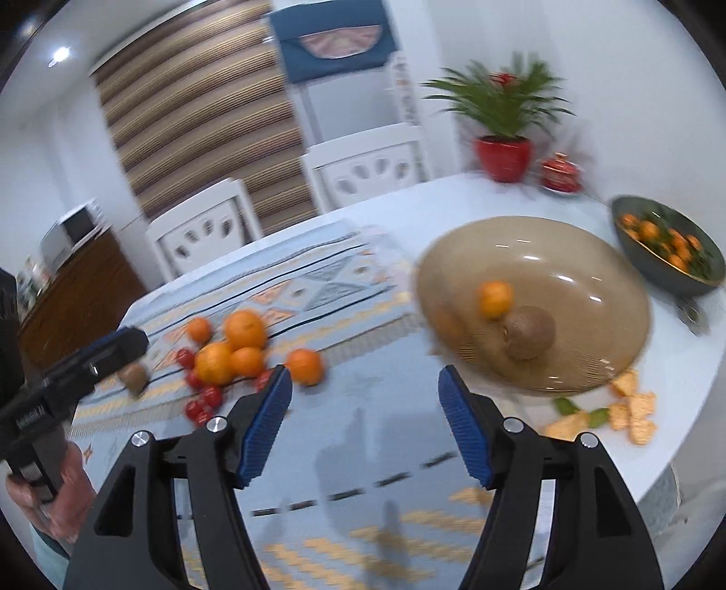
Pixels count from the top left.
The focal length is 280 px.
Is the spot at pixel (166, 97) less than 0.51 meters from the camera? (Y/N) N
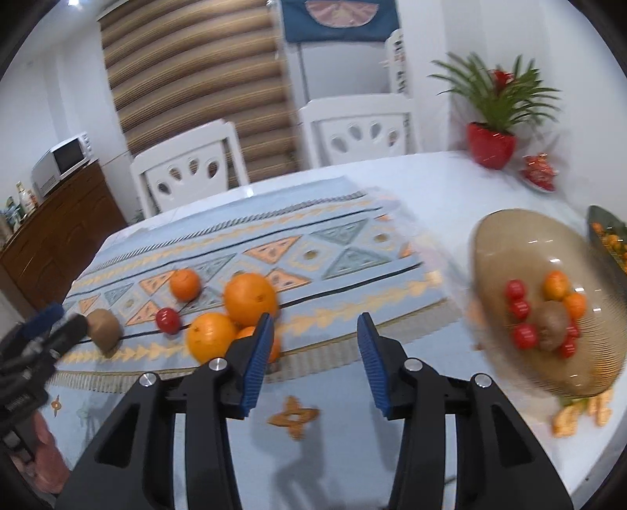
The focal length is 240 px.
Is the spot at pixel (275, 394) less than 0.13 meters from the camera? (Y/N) N
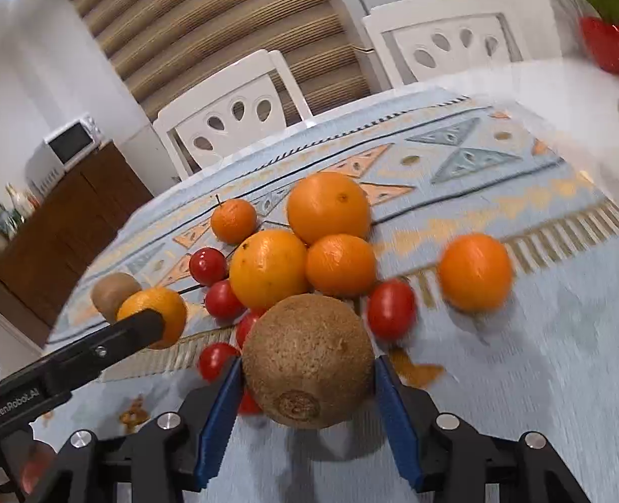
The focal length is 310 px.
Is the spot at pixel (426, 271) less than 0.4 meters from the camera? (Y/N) Y
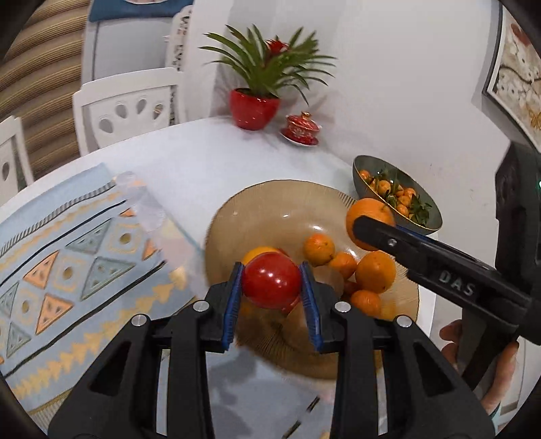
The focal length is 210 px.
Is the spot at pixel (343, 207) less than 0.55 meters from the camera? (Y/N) Y
